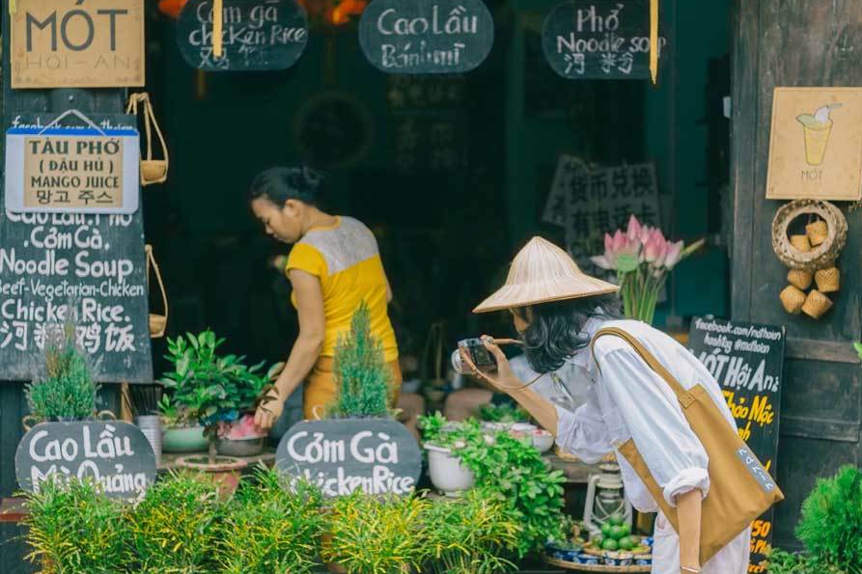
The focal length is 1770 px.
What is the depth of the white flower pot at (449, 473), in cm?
760.9
